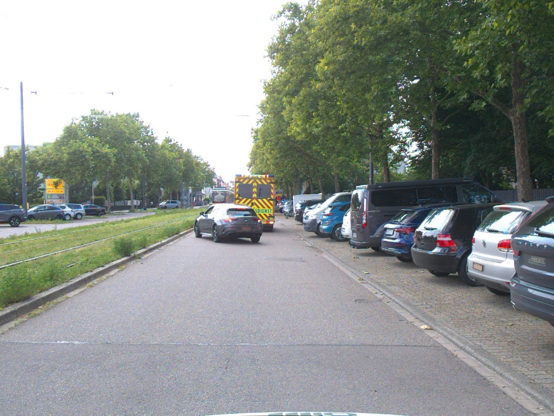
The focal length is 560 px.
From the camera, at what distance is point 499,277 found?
804 cm

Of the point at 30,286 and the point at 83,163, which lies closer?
the point at 30,286

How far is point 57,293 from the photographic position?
8.88 meters

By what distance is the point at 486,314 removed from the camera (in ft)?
25.2

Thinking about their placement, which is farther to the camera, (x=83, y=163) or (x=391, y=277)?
(x=83, y=163)

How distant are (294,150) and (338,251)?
4016 cm

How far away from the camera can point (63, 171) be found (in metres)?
55.9

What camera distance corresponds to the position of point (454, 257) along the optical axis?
399 inches

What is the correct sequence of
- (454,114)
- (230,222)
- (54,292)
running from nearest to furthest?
(54,292)
(230,222)
(454,114)

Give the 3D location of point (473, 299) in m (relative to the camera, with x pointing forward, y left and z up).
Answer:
(8.78, -3.10, -1.37)

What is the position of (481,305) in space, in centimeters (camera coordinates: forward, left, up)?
(830, -304, -139)

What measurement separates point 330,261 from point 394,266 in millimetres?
2258

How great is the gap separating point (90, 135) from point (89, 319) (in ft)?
229

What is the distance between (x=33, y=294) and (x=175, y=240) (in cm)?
1388

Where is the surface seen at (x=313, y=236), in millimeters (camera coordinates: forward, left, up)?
(25394, -1660, -1249)

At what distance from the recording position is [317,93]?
20201 millimetres

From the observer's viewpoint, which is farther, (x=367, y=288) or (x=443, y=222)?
(x=443, y=222)

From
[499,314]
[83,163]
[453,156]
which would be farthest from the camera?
[83,163]

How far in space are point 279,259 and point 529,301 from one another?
10.3 meters

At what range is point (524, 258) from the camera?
6.10 m

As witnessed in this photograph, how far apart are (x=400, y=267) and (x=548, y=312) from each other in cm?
795

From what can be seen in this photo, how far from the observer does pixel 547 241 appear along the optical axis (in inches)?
216

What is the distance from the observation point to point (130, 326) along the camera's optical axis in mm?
6992
